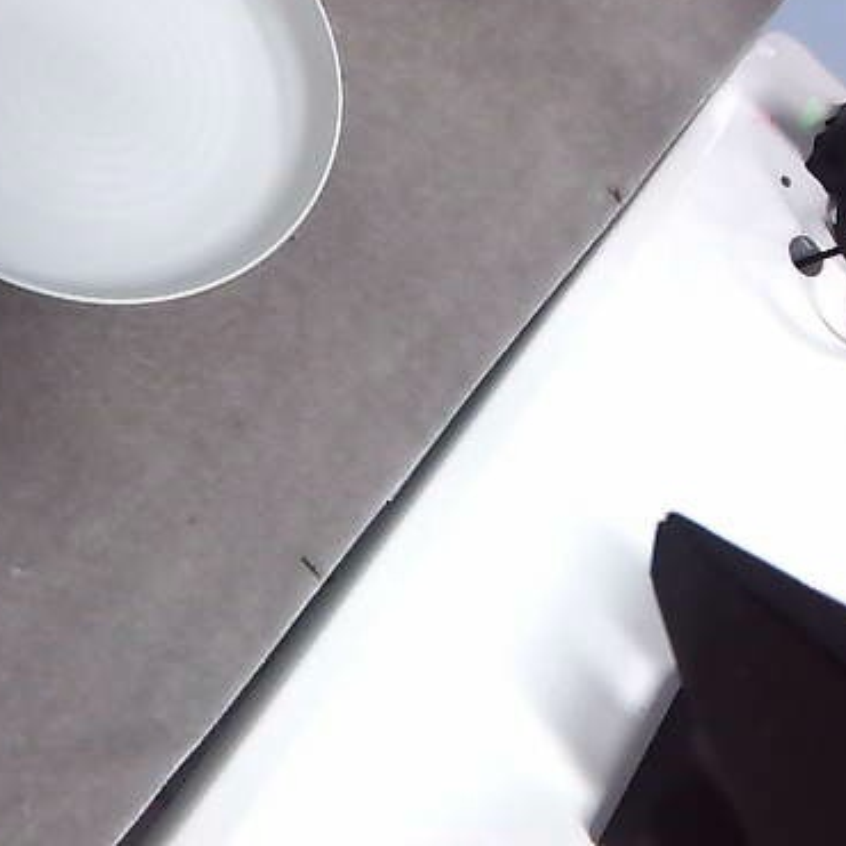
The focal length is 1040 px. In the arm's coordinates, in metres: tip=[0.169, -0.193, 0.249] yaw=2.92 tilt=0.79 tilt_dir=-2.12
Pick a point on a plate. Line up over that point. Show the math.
Plate: pixel (78, 56)
Where the gripper would land: (55, 650)
Offset right in the picture ≈ -0.009 m, ignoring height (the point only appears right of the landing spot because of the viewpoint)
Offset up in the picture ≈ 0.206 m
Picture right, in the arm's axes = (cos(yaw), sin(yaw)) = (cos(2.92), sin(2.92)) = (-0.976, 0.220)
Picture up, in the arm's axes = (-sin(yaw), cos(yaw)) = (-0.220, -0.976)
Move = offset right × picture right + offset up × picture up = -0.009 × (-0.976, 0.220) + 0.206 × (-0.220, -0.976) = (-0.037, -0.203) m
Target = tip + move = (0.169, -0.193) + (-0.037, -0.203) = (0.132, -0.396) m
Distance to move = √((-0.037)² + (-0.203)²) = 0.206 m
Lined up before the move (within 0.02 m)? 0.206 ≥ 0.02, so no
